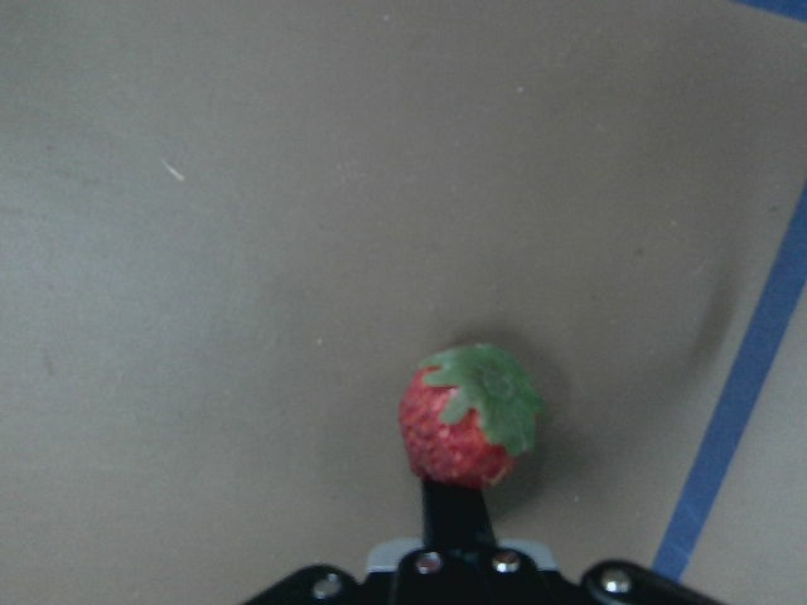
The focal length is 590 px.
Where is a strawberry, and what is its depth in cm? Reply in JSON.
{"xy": [469, 409], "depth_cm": 12.9}
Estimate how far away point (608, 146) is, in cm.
13.5
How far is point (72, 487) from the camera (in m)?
0.155
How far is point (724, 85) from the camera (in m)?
0.132
